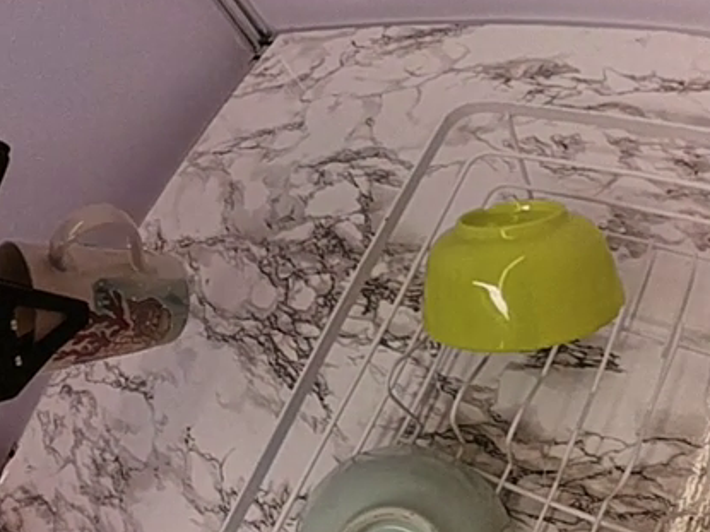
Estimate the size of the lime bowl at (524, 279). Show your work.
True size ≈ 9.7 cm
Edge pixels: (425, 295), (611, 257)
Apparent size = √((611 - 425)² + (295 - 257)²) = 190 px
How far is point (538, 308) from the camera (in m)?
0.269
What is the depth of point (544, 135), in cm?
45.8
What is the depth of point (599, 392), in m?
0.344
